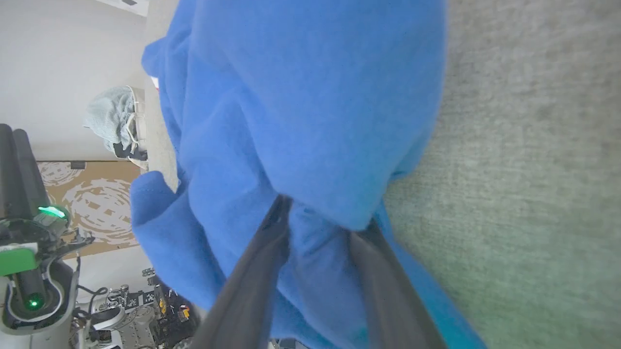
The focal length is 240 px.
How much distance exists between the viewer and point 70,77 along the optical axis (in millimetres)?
1343

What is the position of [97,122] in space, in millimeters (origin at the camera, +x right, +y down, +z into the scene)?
(-972, -240, 1061)

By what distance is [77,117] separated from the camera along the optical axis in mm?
1381

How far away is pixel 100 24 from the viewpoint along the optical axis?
1417mm

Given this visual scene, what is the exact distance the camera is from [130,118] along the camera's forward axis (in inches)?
41.09

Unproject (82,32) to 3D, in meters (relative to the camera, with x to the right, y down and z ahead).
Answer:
(-1.371, -0.859, 1.359)

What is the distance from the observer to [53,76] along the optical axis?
4.223 feet

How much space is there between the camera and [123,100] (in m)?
1.068

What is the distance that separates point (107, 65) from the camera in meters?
1.468

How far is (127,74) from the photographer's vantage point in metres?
1.546

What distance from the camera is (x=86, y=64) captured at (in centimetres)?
139.2
